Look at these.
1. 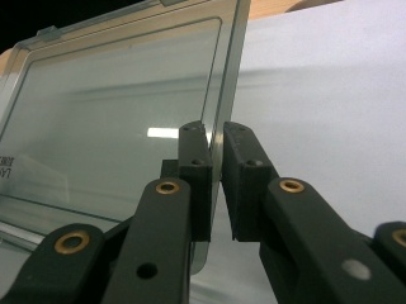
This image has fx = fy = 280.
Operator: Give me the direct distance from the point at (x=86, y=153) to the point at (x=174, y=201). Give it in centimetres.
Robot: The distance is about 13.1cm.
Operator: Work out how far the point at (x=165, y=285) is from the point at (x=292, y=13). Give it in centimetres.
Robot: approx 19.7cm
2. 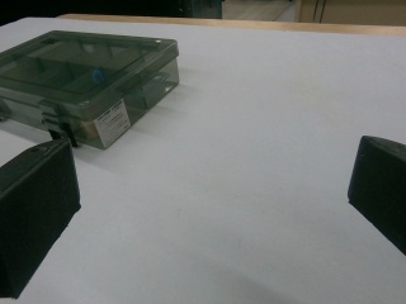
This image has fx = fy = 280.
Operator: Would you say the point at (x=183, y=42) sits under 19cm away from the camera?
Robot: no
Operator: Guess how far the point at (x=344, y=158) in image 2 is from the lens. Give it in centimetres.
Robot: It's roughly 19.7cm from the lens.
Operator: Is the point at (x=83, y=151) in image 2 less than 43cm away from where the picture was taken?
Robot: yes
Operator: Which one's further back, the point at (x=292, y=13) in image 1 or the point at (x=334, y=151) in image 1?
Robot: The point at (x=292, y=13) in image 1 is further.
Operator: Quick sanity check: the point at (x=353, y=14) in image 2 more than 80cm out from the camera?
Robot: yes
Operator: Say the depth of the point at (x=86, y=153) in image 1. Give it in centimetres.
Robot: About 17.9cm from the camera.
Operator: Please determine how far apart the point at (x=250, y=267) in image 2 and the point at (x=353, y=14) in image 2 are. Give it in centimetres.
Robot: Looks like 152.2cm.
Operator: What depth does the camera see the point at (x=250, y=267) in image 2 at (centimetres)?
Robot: About 14.4cm.
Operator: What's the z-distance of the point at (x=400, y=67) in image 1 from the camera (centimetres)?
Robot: Close to 13.5cm.
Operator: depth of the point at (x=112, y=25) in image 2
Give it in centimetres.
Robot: Close to 50.9cm.
